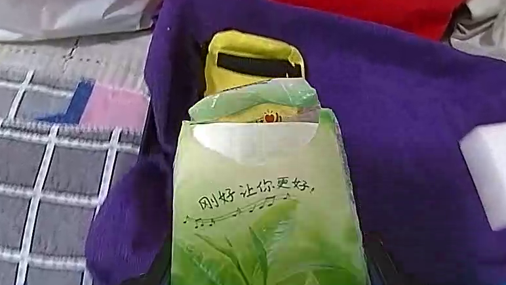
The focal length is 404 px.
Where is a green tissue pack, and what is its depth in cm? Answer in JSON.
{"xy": [262, 229], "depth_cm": 10.2}
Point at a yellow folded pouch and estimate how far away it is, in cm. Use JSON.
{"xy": [251, 69], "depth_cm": 27.6}
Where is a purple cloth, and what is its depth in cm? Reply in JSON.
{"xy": [421, 105], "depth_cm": 32.8}
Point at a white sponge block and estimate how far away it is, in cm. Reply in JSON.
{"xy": [504, 175], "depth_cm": 27.3}
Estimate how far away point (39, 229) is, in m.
0.199
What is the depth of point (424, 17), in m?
0.325
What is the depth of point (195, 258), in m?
0.098
